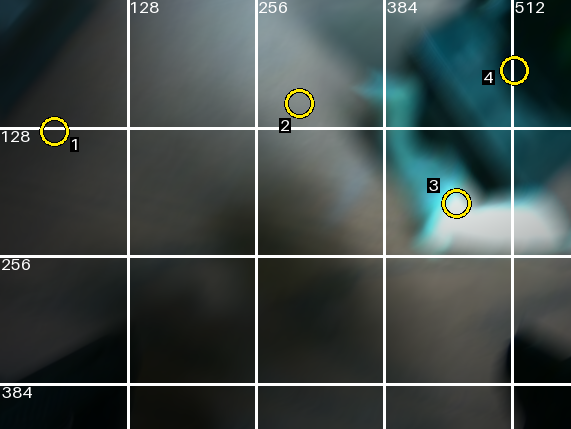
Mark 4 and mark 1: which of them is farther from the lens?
Mark 1.

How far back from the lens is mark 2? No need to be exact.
24 centimetres.

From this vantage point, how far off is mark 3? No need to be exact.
22 centimetres.

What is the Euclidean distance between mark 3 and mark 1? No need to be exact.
22 centimetres.

